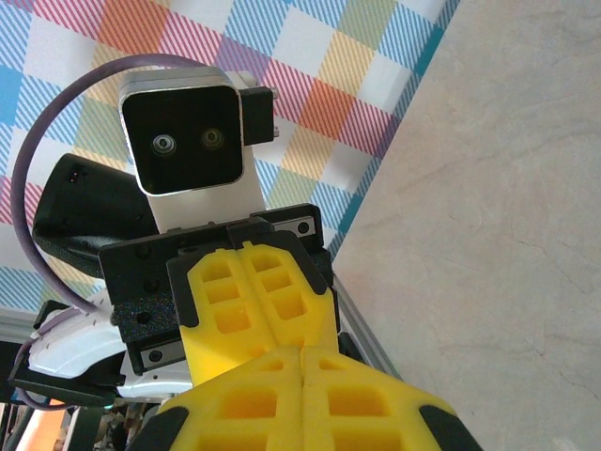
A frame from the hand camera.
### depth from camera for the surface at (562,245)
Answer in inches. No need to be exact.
14 in

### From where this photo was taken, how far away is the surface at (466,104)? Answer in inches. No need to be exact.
21 in

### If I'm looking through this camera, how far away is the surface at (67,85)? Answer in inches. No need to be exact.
23 in

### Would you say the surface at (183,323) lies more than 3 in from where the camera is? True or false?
true

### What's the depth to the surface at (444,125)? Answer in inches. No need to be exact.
22 in

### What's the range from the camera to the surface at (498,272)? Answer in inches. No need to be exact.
16 in

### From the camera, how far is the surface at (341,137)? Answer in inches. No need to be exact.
29 in

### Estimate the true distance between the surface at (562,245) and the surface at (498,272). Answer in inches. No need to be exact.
3 in

